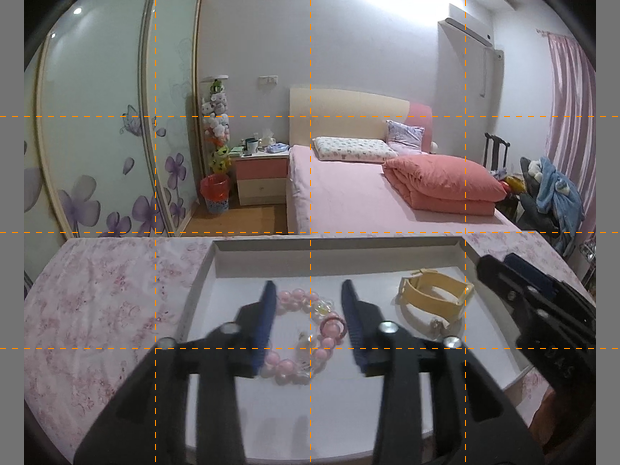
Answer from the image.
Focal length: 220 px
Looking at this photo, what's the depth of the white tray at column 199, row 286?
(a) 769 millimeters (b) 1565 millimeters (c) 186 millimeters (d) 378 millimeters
c
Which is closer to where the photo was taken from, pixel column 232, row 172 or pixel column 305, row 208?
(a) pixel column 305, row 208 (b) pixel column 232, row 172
a
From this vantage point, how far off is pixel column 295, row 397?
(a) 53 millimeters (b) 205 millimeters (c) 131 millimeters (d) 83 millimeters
c
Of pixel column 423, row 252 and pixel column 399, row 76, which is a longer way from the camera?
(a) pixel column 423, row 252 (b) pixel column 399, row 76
b
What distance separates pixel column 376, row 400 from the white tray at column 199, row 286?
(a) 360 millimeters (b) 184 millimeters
b
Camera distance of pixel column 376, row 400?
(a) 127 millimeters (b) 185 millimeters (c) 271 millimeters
a
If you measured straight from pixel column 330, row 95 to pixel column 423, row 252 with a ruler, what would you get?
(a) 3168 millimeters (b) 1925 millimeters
b
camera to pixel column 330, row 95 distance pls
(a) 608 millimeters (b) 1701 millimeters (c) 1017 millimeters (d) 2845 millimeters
b
